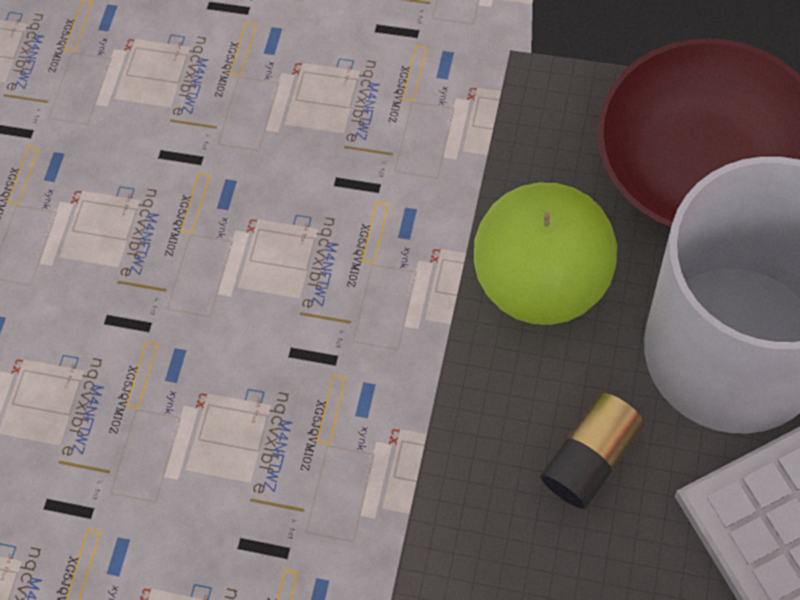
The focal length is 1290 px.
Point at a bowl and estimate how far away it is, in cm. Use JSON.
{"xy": [695, 119], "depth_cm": 68.6}
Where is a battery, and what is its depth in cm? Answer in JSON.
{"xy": [592, 450], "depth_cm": 59.7}
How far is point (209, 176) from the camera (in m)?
1.770
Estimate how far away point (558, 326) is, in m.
0.650
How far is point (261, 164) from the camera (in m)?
1.771
